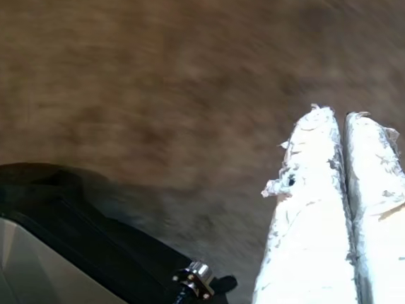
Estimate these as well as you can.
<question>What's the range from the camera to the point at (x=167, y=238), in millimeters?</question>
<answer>Roughly 619 mm.</answer>
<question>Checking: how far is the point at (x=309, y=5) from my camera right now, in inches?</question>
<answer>About 20.2 in from the camera.</answer>
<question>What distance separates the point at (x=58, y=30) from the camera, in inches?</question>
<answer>I'd say 23.3 in.</answer>
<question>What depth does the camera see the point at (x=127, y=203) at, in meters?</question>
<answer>It's 0.621 m away.</answer>
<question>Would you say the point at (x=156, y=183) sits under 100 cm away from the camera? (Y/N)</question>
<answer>Y</answer>
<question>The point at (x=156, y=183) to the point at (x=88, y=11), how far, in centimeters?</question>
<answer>Roughly 22.1 cm.</answer>
